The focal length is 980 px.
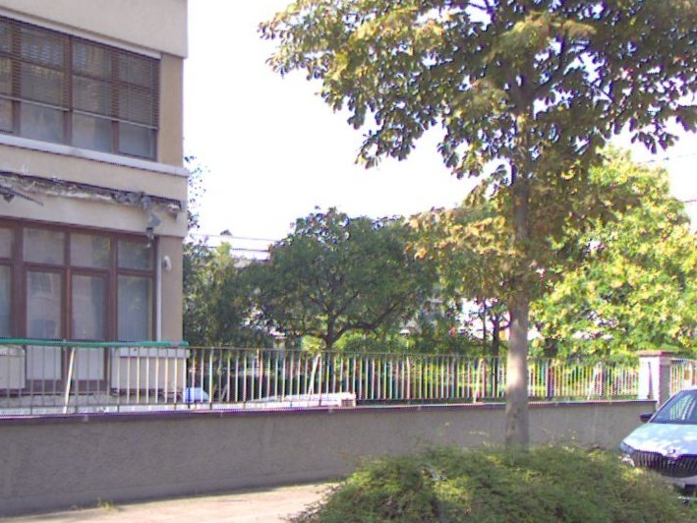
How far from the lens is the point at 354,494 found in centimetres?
794

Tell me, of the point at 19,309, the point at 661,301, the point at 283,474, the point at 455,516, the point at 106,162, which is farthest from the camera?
the point at 661,301

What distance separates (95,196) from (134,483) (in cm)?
1185

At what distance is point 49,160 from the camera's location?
20396mm

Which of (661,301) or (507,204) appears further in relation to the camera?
(661,301)

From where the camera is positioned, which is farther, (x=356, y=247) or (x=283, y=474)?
(x=356, y=247)

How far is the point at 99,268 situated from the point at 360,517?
14867 millimetres

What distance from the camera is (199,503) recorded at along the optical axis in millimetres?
10281

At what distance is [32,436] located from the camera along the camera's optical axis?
948 cm

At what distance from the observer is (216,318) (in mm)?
38547

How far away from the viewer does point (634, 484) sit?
912 cm

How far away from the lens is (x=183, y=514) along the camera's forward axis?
9.44 metres

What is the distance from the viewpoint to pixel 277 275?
37.9 metres

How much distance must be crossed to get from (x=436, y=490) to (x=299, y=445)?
5.08m

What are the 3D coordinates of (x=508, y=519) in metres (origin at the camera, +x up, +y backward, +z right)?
(-1.89, -7.64, 1.19)

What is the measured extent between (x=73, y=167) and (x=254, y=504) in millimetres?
12422

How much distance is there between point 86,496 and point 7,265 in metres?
11.2

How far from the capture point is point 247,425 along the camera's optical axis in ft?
39.0

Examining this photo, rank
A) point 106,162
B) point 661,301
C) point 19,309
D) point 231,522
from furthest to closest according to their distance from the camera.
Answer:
point 661,301 → point 106,162 → point 19,309 → point 231,522

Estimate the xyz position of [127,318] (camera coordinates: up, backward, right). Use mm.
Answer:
(-1240, -22450, -5187)

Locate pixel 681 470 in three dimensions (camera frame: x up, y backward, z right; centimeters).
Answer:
(-228, -1168, 363)

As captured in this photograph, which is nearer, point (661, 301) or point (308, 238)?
point (661, 301)

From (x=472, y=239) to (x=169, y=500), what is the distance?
4.25 metres
